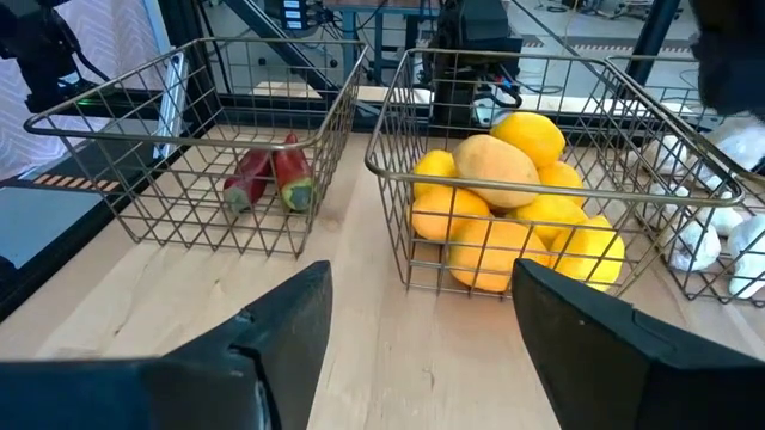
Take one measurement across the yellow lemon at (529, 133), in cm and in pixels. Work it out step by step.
Actual span ≈ 6.2 cm
Edges: (506, 117), (559, 155)
Span in pixels = √((559 − 506)² + (155 − 117)²) = 65 px
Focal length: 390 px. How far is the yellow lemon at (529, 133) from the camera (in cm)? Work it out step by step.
Depth = focal length × actual span / span in pixels = 390 × 6.2 / 65 = 37.2 cm
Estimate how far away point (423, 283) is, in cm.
32.0
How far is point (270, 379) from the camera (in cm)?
6.6
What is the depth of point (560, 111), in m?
0.536
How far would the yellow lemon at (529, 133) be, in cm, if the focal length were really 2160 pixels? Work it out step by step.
Depth = focal length × actual span / span in pixels = 2160 × 6.2 / 65 = 206.0 cm
